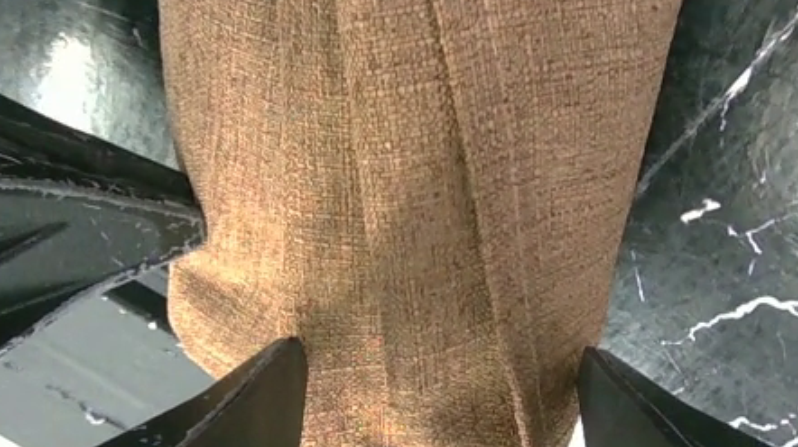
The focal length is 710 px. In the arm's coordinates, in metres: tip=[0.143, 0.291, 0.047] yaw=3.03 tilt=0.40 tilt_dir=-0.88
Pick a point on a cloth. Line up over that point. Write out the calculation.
Cloth: at (417, 26)
Going straight down, the gripper lands at: (434, 364)
Gap right in the image ≈ 0.000 m
Gap up in the image ≈ 0.070 m
Image right, in the arm's axes = (cos(yaw), sin(yaw)) = (cos(3.03), sin(3.03)) = (-0.994, 0.111)
Image up, in the arm's axes = (-sin(yaw), cos(yaw)) = (-0.111, -0.994)
Move = gap right × image right + gap up × image up = 0.000 × (-0.994, 0.111) + 0.070 × (-0.111, -0.994) = (-0.008, -0.070) m
New position = tip + move = (0.143, 0.291) + (-0.008, -0.070) = (0.135, 0.221) m
Distance to move = √((-0.008)² + (-0.070)²) = 0.070 m
Lined up before moving (within 0.02 m)? 0.070 ≥ 0.02, so no
